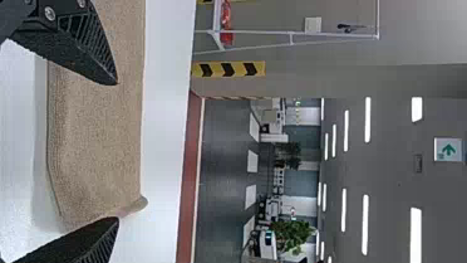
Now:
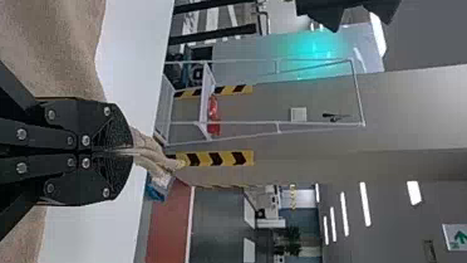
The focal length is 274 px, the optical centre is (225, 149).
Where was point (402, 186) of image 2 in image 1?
[406, 103]
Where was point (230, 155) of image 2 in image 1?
[242, 66]
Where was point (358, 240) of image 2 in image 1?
[355, 154]
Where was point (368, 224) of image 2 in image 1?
[367, 140]
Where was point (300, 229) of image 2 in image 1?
[301, 145]
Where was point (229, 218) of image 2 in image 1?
[235, 130]
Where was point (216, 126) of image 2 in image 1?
[229, 35]
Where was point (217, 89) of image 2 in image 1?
out of view
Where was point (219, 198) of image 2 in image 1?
[227, 111]
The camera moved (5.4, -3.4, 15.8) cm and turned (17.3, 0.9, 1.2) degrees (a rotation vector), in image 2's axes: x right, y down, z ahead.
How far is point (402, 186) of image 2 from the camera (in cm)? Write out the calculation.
Same point in image 1: (406, 103)
Lens distortion: small
With the camera's turn undone = (406, 103) rotated by (-17.3, -0.9, -1.2) degrees = (399, 183)
Disparity in x = 399 - 402 = -3 px, too small to triangulate
Estimated depth ≈ 401.7 cm
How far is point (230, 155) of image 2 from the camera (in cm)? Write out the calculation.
Same point in image 1: (242, 66)
Lens distortion: small
With the camera's turn undone = (242, 66) rotated by (-17.3, -0.9, -1.2) degrees = (236, 151)
Disparity in x = 236 - 230 = 6 px, too small to triangulate
Estimated depth ≈ 217.8 cm
